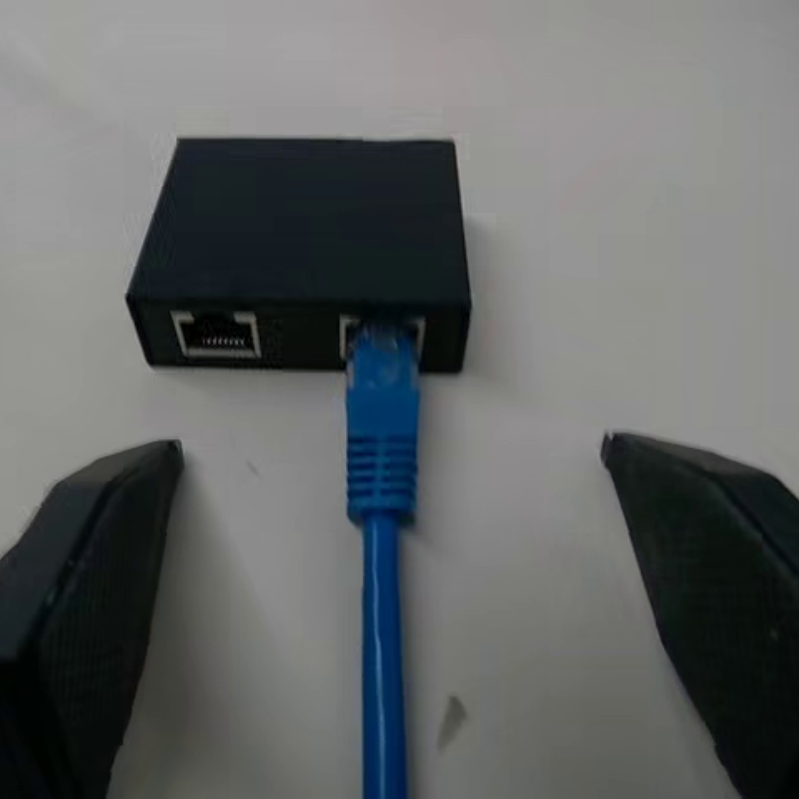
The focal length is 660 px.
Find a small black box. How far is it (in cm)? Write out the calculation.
Position in the image: (282, 242)
Edges: (143, 251), (466, 257)
Size in pixels = sqrt((466 - 143)^2 + (257 - 251)^2) = 323 px
Real size ≈ 5.5 cm
Distance = focal length * real size / size in pixels = 660 * 5.5 / 323 = 11.2 cm
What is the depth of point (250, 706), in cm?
8.6
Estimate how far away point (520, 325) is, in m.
0.125
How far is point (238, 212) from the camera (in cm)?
11.9
